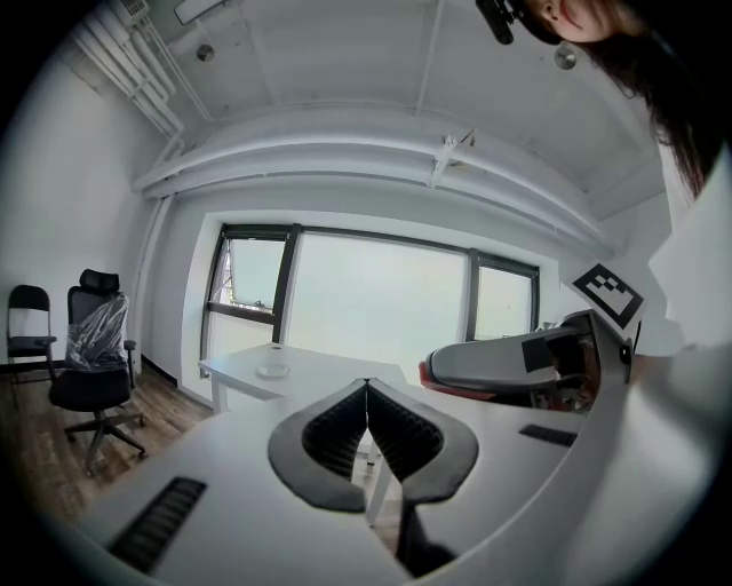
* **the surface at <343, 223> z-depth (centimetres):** 141.4
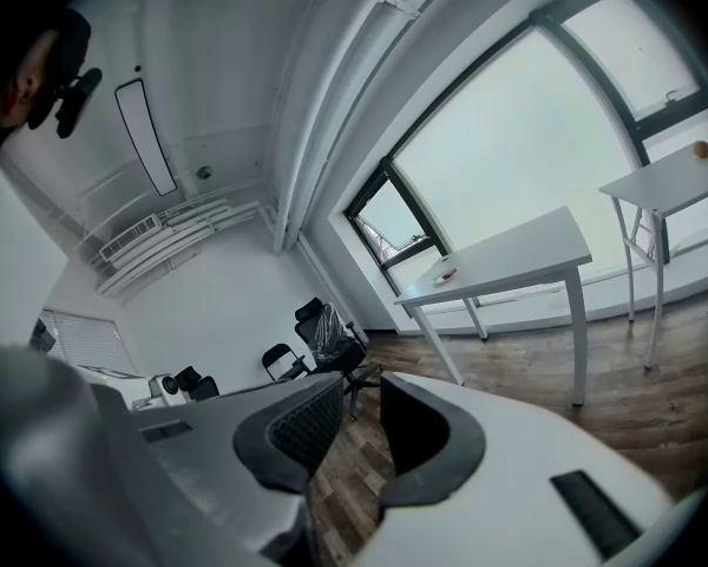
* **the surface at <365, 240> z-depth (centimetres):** 230.0
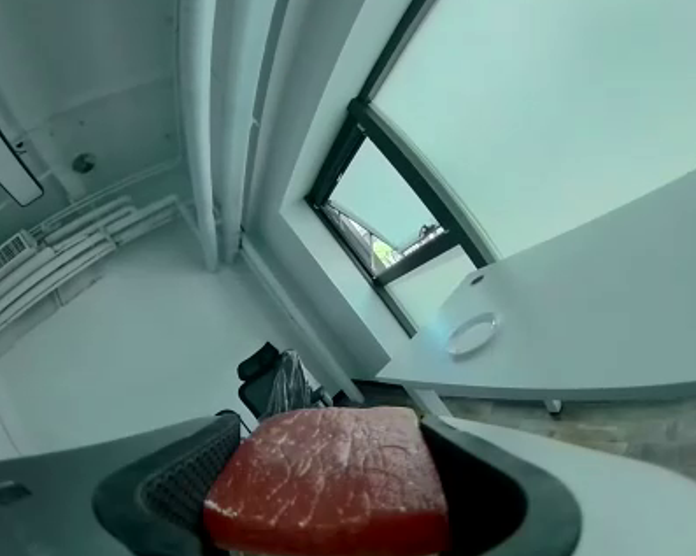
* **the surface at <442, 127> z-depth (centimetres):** 113.3
